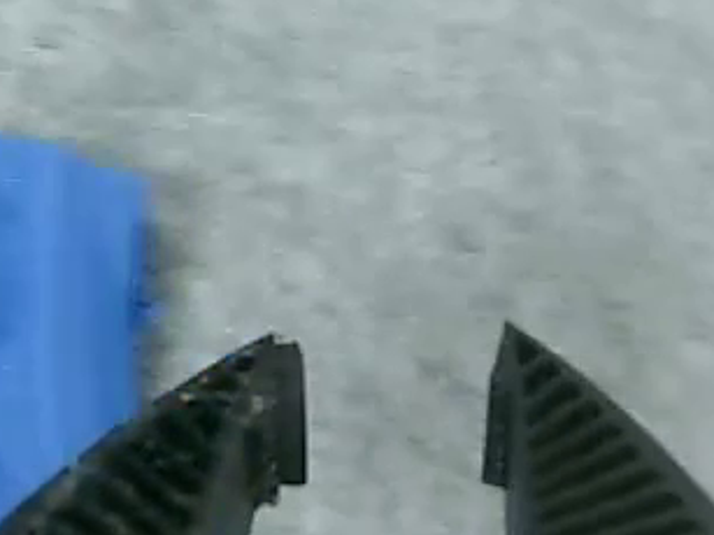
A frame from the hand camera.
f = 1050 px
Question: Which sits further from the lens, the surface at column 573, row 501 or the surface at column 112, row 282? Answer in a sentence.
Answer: I think the surface at column 112, row 282.

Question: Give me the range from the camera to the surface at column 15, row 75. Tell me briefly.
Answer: 9.5 inches or so.

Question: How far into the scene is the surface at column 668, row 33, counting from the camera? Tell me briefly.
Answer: Depth: 12.5 inches.

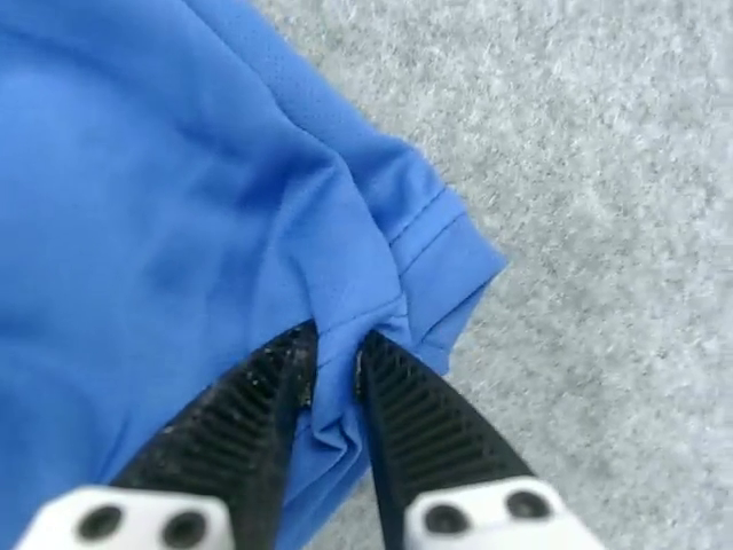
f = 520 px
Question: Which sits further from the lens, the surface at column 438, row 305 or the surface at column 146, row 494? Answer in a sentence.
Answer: I think the surface at column 438, row 305.

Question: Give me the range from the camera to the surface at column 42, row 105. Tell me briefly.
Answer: 4.6 inches or so.

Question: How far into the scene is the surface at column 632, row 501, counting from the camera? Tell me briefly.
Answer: Depth: 7.0 inches.

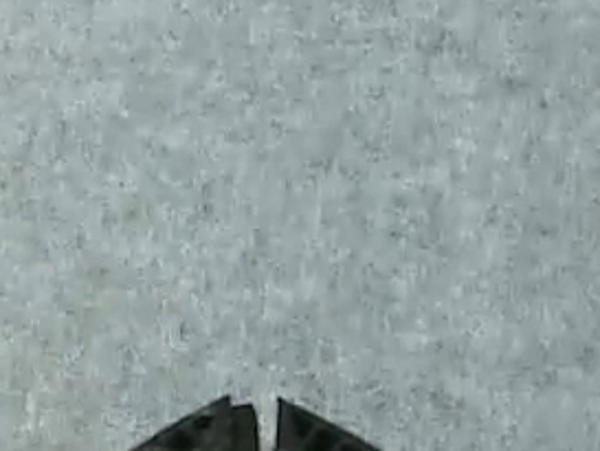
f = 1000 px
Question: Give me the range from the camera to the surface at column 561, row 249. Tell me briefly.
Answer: 13.2 inches or so.

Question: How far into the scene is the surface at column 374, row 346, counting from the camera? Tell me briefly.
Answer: Depth: 13.0 inches.

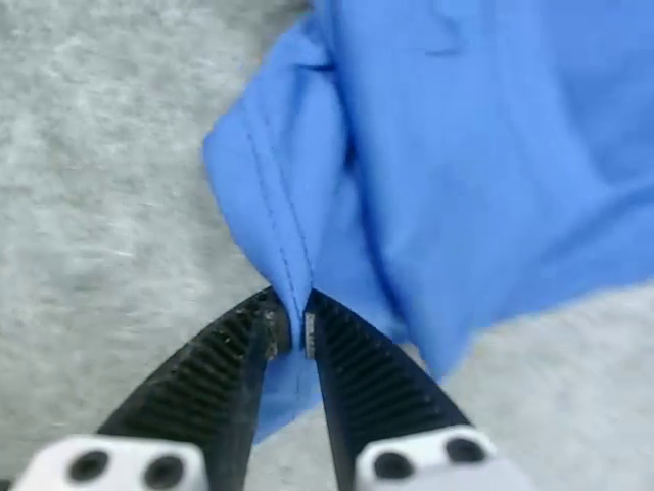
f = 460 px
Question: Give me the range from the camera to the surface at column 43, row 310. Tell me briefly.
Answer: 6.1 inches or so.

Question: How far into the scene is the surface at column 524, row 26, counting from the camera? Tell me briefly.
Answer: Depth: 5.4 inches.

